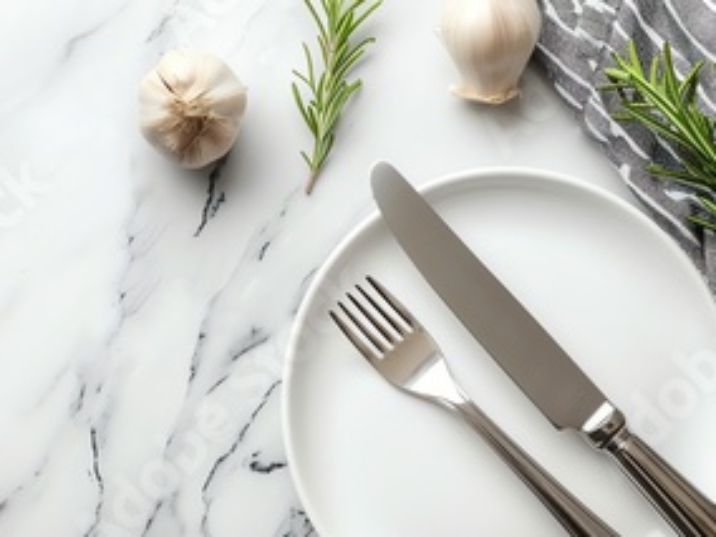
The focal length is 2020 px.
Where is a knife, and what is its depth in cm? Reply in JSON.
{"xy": [583, 404], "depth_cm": 78.5}
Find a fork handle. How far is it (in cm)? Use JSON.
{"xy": [593, 535], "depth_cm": 78.4}
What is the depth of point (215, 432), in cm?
83.0
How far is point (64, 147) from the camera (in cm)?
83.7
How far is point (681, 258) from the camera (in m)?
0.791
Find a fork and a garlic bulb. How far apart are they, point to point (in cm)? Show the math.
Fork: at (442, 389), depth ≈ 80.3 cm
Garlic bulb: at (192, 107), depth ≈ 79.9 cm
Gap in the image plane ≈ 15.0 cm
Depth gap = 80.3 - 79.9 = 0.4 cm
Distance = sqrt(gap in the image plane^2 + depth gap^2) = sqrt(15.0^2 + 0.4^2) = 15.0 cm
